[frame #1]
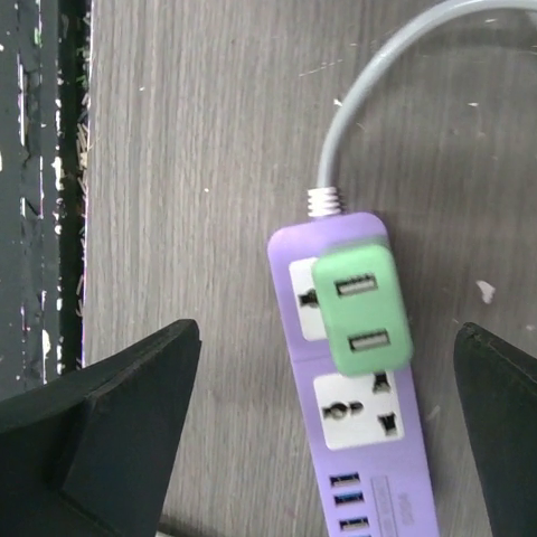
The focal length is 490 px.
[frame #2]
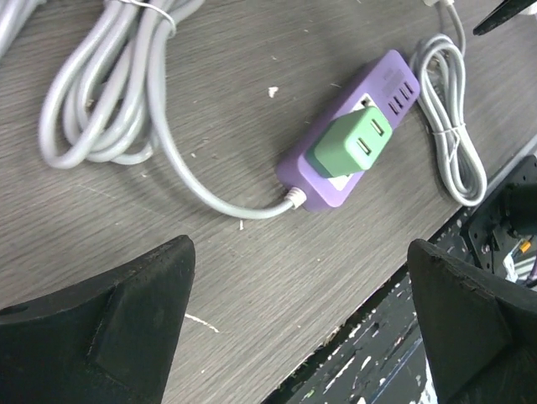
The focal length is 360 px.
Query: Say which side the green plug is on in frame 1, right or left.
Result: Right.
